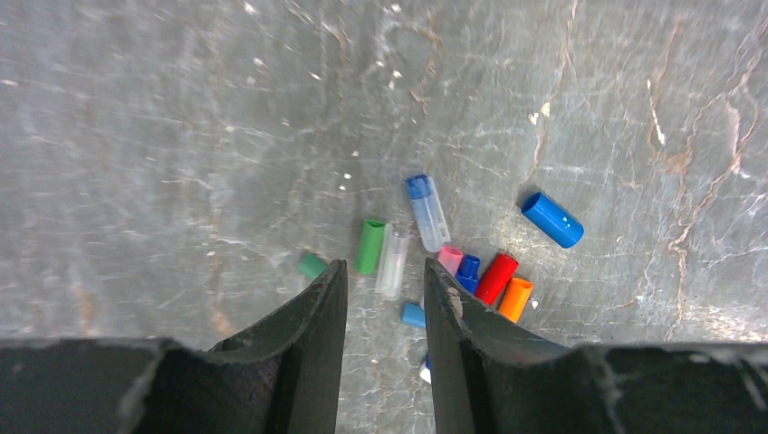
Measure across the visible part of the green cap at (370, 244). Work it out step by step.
True size ≈ 3.2 cm
Endpoints: (364, 273), (375, 221)
Apparent size = √((375 - 364)² + (273 - 221)²) = 53 px
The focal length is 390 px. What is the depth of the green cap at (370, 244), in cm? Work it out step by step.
Distance from the camera = focal length × true size / apparent size = 390 × 3.2 / 53 = 23.5 cm
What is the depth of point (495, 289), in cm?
22.1
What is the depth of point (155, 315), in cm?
26.3
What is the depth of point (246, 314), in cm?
25.4
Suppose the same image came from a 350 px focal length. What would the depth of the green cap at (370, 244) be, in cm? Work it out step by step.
Distance from the camera = focal length × true size / apparent size = 350 × 3.2 / 53 = 21.1 cm
